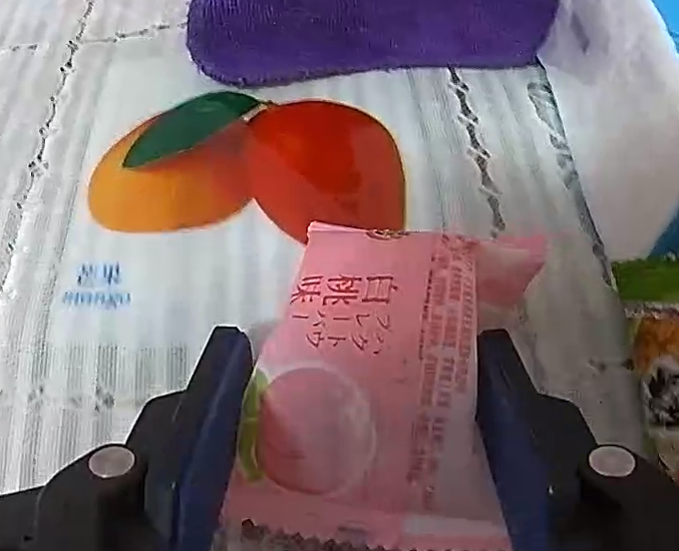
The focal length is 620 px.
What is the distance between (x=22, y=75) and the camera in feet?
0.556

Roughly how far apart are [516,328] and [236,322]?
0.206 feet

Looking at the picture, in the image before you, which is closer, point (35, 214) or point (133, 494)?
point (133, 494)

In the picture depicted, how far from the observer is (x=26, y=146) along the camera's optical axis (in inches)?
6.09

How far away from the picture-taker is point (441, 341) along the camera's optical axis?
111 mm

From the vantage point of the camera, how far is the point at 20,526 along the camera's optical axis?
7.2cm

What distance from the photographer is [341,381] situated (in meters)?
0.109

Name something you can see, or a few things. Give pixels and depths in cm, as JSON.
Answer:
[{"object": "pink peach pkt", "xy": [380, 384], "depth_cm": 10.8}]

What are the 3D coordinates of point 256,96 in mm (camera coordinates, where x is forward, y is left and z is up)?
(167, 24, 50)

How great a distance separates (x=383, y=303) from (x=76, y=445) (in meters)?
0.069

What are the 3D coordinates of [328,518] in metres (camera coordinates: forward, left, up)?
(0.100, 0.002, -0.042)

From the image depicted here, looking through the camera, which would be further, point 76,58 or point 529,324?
point 76,58

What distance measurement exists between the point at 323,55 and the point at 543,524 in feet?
0.456

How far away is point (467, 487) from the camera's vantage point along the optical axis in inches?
3.97

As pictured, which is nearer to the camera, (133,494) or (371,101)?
(133,494)

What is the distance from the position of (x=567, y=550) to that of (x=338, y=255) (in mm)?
72

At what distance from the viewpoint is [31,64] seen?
0.173 metres

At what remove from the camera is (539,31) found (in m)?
0.172
